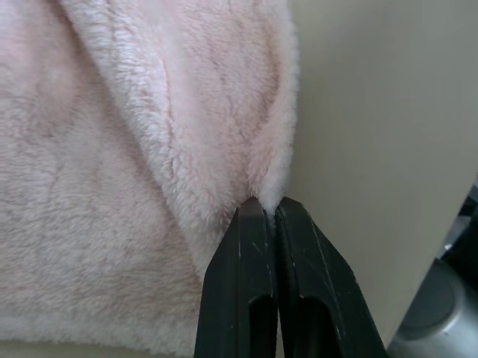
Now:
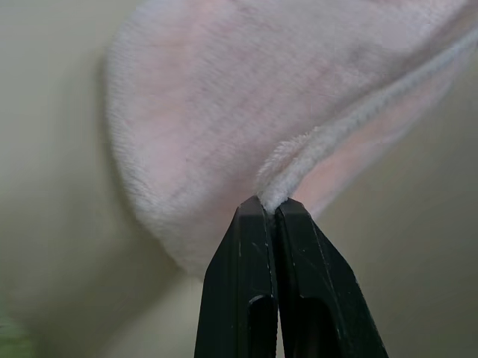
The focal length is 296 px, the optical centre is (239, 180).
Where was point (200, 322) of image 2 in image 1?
on the gripper
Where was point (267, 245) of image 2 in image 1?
on the gripper
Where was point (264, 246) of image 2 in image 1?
on the gripper
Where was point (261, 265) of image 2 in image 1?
on the gripper
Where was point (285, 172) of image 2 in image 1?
moved
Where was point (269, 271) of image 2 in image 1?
on the gripper
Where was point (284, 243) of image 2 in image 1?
on the gripper
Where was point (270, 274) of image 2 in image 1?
on the gripper
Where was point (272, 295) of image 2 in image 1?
on the gripper
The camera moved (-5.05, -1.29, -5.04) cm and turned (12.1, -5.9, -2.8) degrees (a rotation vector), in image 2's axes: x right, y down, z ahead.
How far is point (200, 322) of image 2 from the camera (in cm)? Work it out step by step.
Same point in image 1: it moves with the camera, so can't triangulate
Estimated depth ≈ 5.5 cm
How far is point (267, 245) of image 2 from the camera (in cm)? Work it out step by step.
Same point in image 1: it moves with the camera, so can't triangulate
Estimated depth ≈ 6.8 cm
